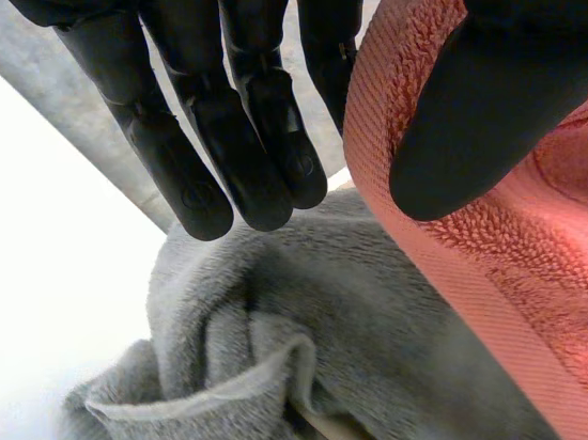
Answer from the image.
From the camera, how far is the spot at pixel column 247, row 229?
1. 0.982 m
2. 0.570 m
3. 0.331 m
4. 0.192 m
4
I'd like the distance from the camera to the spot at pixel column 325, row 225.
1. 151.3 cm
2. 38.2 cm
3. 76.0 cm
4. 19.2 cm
4
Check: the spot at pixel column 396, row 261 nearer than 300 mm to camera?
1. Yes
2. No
1
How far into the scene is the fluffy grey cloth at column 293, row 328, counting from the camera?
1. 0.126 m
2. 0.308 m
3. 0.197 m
3
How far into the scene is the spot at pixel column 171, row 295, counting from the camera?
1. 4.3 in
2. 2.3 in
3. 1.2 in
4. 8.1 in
4
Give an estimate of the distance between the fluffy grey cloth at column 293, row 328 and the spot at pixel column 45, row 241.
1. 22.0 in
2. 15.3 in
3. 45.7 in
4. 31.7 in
2
